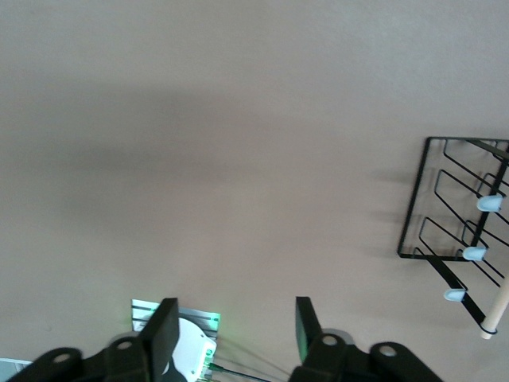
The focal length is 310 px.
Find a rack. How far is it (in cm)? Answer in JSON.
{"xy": [456, 223], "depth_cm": 53.9}
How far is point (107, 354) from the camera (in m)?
0.108
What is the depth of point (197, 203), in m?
0.554
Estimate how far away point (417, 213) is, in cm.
53.6
